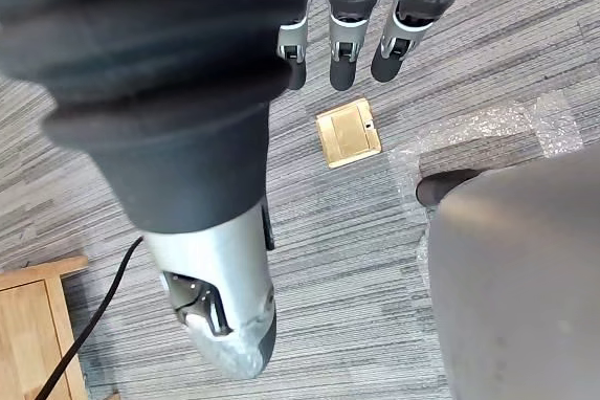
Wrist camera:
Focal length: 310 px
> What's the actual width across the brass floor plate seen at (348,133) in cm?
11.0 centimetres
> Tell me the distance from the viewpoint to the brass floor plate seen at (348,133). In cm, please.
63.1 centimetres
